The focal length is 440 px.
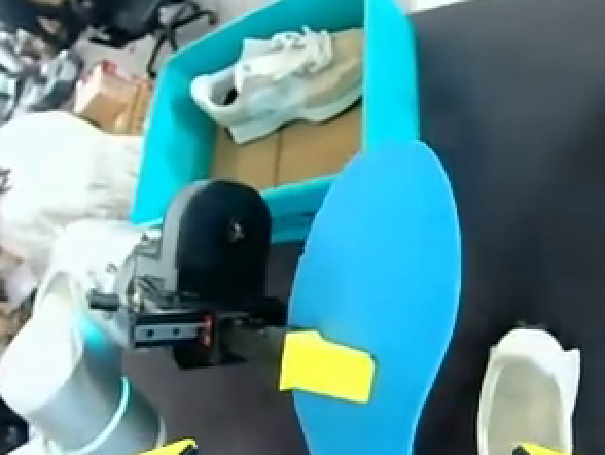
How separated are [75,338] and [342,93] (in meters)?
0.427

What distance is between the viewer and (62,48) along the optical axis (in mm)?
3690

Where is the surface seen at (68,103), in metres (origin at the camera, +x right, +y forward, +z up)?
(-2.227, 3.594, 1.233)

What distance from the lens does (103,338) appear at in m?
0.349

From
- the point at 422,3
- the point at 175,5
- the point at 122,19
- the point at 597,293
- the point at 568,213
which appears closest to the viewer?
the point at 597,293

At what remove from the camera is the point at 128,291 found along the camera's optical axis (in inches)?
10.98

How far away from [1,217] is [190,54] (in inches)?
23.65

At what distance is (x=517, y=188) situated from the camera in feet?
1.407

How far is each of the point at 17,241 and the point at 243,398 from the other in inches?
27.93

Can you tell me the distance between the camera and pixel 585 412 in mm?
323

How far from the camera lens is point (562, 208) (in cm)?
39.4

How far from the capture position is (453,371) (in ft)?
1.356

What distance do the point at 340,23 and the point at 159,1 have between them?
207.8cm

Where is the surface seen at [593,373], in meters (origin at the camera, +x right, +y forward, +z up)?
(0.278, 0.330, -0.133)

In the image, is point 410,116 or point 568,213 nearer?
point 568,213

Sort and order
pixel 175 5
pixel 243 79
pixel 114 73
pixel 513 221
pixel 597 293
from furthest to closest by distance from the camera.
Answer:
pixel 175 5, pixel 114 73, pixel 243 79, pixel 513 221, pixel 597 293

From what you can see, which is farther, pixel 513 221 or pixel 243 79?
pixel 243 79

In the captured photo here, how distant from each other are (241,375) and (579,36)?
25.20 inches

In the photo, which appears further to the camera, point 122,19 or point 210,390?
point 122,19

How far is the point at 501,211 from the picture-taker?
1.420ft

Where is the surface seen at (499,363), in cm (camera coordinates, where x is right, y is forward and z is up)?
(15.4, 30.5, -10.5)

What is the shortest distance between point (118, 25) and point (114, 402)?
230.2 centimetres

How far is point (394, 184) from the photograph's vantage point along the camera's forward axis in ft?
0.656
